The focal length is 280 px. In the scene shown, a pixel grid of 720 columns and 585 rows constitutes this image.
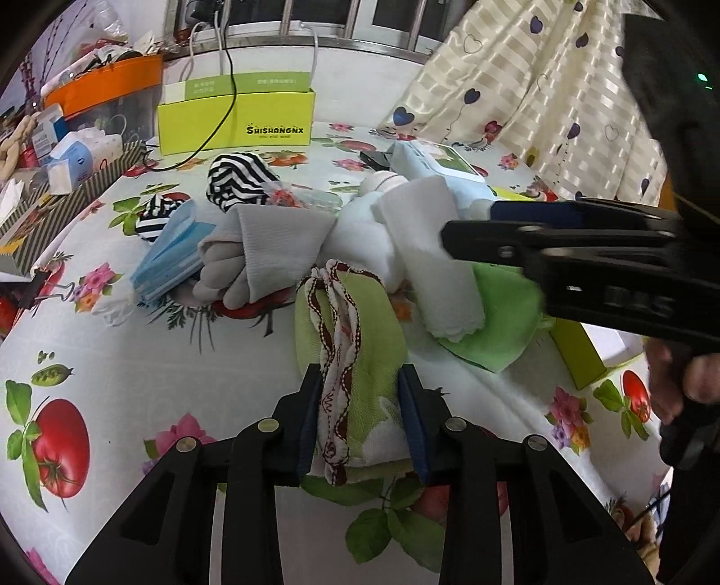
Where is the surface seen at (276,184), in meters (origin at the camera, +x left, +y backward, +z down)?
(0.073, -0.225, -0.106)

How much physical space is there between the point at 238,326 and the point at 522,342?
0.171 meters

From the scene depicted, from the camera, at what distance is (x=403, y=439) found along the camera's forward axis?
9.8cm

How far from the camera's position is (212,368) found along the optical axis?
0.446 ft

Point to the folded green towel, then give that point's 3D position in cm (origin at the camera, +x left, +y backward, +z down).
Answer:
(355, 333), at (0.1, -11.8, 1.3)

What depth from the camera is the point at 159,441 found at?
3.97 inches

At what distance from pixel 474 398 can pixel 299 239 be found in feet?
0.457

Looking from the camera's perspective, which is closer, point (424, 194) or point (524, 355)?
point (424, 194)

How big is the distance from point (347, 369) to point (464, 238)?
0.076m

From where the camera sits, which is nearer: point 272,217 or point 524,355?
point 272,217

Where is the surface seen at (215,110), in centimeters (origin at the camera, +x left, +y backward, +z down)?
(22.3, -31.3, -30.0)

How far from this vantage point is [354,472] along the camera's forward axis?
9.3cm

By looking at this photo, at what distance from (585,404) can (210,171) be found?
382 millimetres

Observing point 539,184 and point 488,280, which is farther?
point 539,184

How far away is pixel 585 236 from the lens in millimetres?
65

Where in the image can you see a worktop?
(112, 360)

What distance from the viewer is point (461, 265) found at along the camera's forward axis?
0.500 feet

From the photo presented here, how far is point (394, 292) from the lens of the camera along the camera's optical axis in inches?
7.71

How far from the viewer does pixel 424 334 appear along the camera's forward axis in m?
0.179
